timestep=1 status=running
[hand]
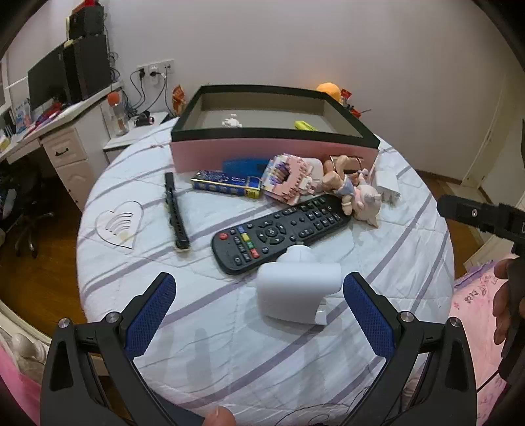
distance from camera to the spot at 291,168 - 20.5 cm
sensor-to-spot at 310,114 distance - 40.6 cm
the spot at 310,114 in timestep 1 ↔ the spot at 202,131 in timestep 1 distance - 29.6 cm
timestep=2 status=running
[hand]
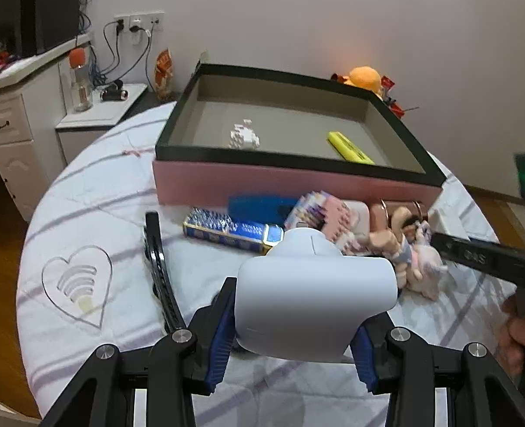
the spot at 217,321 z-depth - 8.4 cm
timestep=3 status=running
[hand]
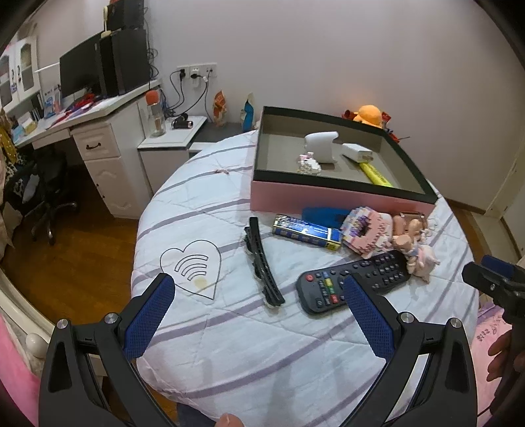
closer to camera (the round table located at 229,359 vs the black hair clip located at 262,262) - the round table
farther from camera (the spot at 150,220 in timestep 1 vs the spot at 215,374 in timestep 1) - the spot at 150,220 in timestep 1
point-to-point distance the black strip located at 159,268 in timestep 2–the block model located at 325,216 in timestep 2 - 12.5 cm
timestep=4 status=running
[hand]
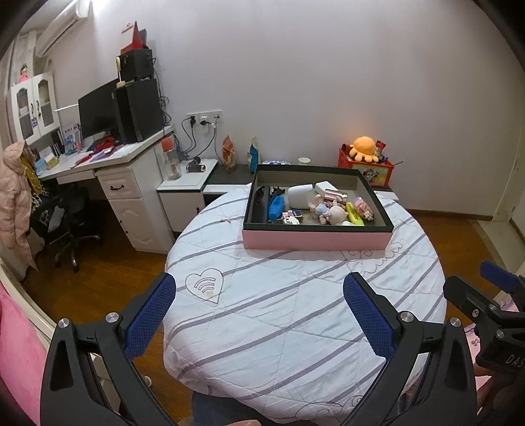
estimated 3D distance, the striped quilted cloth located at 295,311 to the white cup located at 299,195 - 24.5 cm
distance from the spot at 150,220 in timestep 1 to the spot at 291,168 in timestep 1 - 15.8 cm
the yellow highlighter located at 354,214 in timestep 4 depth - 40.5 cm
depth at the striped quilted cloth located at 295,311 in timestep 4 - 26.7 cm
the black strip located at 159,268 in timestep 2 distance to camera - 16.9 cm
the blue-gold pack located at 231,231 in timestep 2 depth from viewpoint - 20.6 cm
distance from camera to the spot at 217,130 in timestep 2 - 31.9 cm
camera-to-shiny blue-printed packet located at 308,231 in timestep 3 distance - 22.3 cm
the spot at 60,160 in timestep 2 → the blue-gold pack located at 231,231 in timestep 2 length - 108.8 cm
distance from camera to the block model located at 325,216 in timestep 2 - 19.8 cm
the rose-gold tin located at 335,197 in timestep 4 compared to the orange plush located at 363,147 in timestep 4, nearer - the rose-gold tin
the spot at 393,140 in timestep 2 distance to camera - 32.8 cm
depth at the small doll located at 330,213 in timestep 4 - 38.4 cm
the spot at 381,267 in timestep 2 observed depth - 8.6 cm
